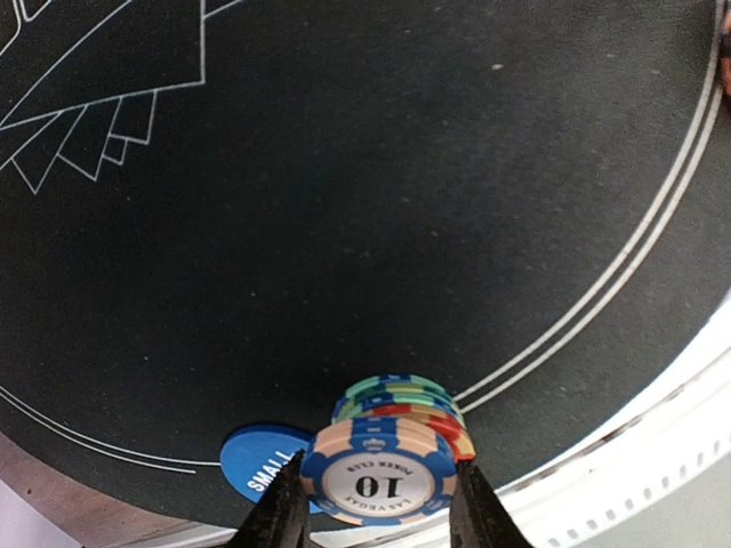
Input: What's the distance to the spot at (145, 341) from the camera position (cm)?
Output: It's 10.6 cm away.
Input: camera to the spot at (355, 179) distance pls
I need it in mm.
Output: The camera is 85 mm from the spot at (355, 179).
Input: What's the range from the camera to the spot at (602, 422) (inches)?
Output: Roughly 4.6 in from the viewpoint.
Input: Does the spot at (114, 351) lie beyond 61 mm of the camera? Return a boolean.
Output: true
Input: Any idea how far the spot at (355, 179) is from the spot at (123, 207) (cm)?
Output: Estimated: 6.4 cm.
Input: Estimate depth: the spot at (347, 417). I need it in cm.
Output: I'd say 10.3 cm.
